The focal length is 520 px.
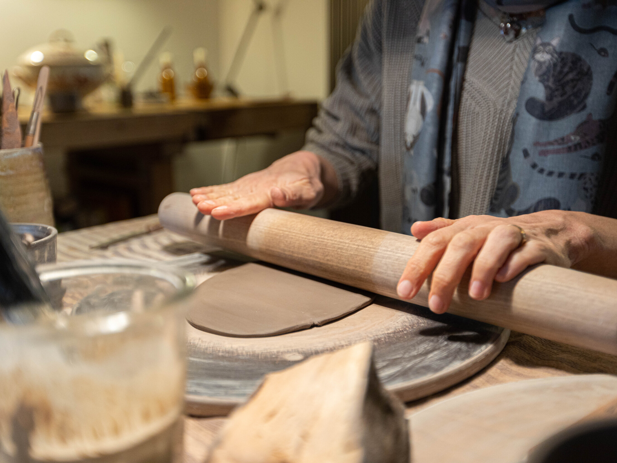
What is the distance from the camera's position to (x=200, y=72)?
305cm

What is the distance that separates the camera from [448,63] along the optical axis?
115cm

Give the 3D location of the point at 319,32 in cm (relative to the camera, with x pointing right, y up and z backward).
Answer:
(7, 117, -307)

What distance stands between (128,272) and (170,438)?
0.38ft

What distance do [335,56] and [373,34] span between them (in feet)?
5.68

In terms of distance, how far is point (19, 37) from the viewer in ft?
9.81

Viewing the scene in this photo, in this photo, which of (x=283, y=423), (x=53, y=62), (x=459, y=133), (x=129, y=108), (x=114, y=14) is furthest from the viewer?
(x=114, y=14)

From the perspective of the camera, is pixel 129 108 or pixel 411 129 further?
pixel 129 108

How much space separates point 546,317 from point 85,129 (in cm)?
218

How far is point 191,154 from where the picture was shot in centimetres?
384

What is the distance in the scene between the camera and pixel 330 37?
9.82ft

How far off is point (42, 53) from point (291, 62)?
1.57 meters

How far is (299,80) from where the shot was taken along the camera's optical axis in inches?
132

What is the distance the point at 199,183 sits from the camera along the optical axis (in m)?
3.94

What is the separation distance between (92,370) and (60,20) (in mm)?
3400

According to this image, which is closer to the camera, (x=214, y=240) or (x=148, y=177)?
(x=214, y=240)

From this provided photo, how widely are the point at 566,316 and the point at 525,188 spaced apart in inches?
23.4

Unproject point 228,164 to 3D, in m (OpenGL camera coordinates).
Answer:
(-0.60, 0.50, -3.91)

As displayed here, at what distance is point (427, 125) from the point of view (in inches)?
45.4

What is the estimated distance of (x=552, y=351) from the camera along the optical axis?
571 millimetres

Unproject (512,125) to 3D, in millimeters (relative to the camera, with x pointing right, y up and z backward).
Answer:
(415, 215, -1070)

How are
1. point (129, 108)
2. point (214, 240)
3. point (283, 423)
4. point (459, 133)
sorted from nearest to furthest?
point (283, 423), point (214, 240), point (459, 133), point (129, 108)

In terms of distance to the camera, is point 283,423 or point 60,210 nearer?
point 283,423
